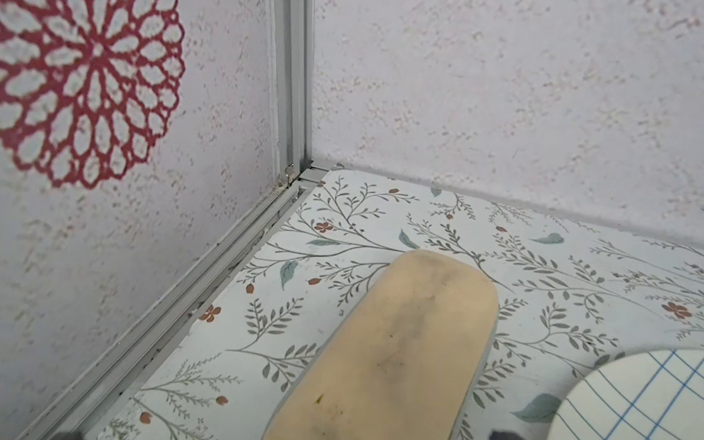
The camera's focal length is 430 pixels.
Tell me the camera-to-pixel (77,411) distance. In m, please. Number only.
0.248
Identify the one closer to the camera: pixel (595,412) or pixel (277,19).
pixel (595,412)
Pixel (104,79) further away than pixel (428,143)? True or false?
false
